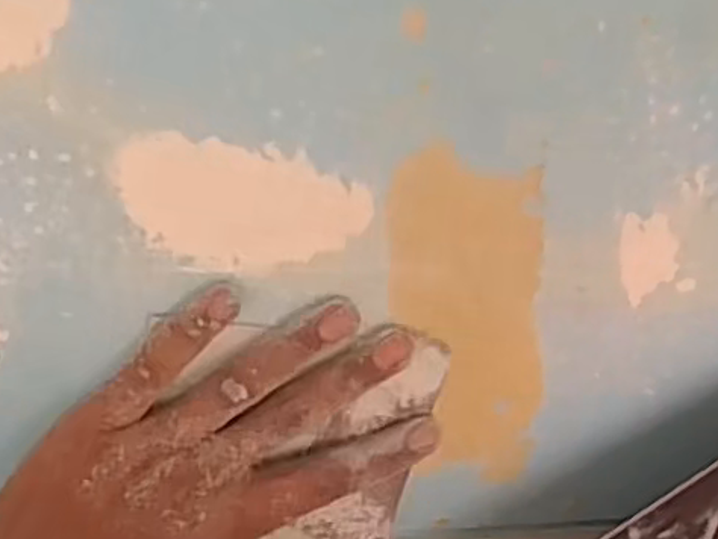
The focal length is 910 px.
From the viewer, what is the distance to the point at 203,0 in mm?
335

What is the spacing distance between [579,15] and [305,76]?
0.11 meters

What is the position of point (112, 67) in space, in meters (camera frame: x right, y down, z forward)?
(-0.087, -0.071, 0.337)

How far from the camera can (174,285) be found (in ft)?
1.18

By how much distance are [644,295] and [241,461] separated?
181 millimetres

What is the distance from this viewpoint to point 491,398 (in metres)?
0.39

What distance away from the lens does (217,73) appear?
340 mm

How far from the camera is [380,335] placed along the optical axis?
364mm

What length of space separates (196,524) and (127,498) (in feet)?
0.09

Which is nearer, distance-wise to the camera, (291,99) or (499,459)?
(291,99)

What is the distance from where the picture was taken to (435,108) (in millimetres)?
353

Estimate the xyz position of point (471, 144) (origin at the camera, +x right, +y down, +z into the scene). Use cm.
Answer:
(4.4, -4.8, 35.8)

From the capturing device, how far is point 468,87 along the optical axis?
1.155ft

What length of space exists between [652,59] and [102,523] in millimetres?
273

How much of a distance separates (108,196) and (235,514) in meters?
0.13

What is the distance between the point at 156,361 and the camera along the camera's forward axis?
0.35 meters

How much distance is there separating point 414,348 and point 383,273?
0.03 meters

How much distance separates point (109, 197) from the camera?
0.35 metres

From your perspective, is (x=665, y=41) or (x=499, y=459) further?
(x=499, y=459)

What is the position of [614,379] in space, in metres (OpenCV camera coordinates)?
(0.111, 0.048, 0.387)
